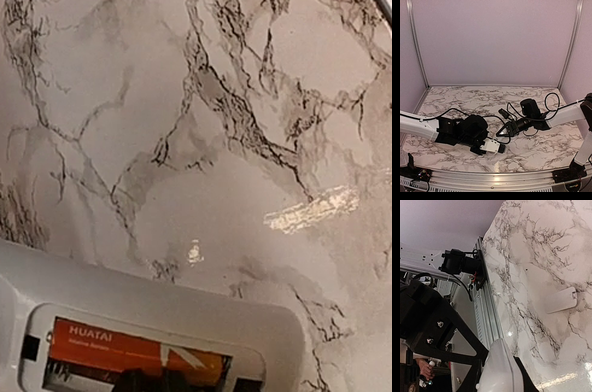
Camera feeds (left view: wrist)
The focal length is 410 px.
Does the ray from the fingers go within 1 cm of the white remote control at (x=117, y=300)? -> no
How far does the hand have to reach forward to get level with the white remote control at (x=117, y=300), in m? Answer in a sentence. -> Along the gripper's pointing direction, the white remote control at (x=117, y=300) lies ahead of the fingertips by 0.012 m.
